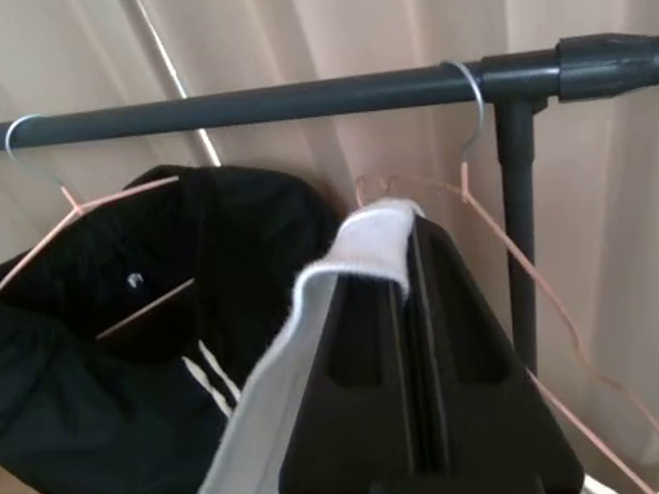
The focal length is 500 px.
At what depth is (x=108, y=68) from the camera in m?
0.689

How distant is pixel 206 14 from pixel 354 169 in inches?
9.91

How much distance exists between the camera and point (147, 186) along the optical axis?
1.694 feet

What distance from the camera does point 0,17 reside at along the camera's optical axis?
657 mm

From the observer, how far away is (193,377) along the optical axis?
55.1cm

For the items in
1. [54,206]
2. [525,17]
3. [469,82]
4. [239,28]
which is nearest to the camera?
[469,82]

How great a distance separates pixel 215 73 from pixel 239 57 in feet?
0.120

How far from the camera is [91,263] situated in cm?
54.4

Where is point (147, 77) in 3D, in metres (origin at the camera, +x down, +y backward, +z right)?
(-0.217, -0.661, -0.233)

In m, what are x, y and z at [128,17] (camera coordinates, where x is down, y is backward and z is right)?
(-0.273, -0.615, -0.239)

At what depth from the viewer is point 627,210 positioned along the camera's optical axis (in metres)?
0.662

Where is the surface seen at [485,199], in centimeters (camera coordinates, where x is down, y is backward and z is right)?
(-6.2, -66.4, 20.9)

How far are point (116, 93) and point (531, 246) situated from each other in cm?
60.2

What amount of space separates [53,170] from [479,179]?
0.652 meters

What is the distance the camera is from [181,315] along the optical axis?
0.569 meters

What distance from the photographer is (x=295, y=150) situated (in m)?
0.685

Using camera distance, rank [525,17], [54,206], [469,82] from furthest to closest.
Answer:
[54,206]
[525,17]
[469,82]

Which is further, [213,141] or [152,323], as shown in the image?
[213,141]

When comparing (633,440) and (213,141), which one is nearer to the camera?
(213,141)

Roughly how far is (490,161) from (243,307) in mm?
350

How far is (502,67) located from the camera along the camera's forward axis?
0.280 meters

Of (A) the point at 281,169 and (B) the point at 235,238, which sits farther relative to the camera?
(A) the point at 281,169

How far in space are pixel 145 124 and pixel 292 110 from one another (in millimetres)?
122
